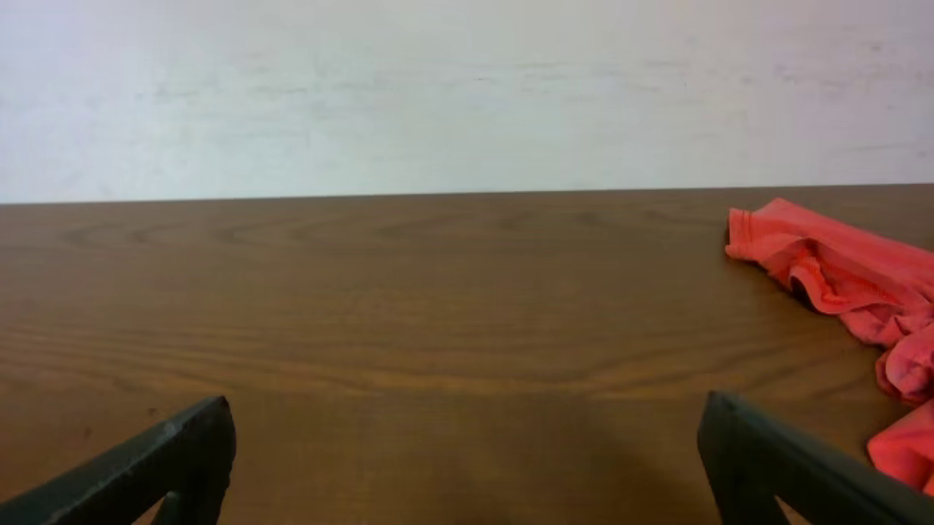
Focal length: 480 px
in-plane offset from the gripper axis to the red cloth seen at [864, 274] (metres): 0.307 right / 0.088 down
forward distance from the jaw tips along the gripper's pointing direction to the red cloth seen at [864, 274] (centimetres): 25.4
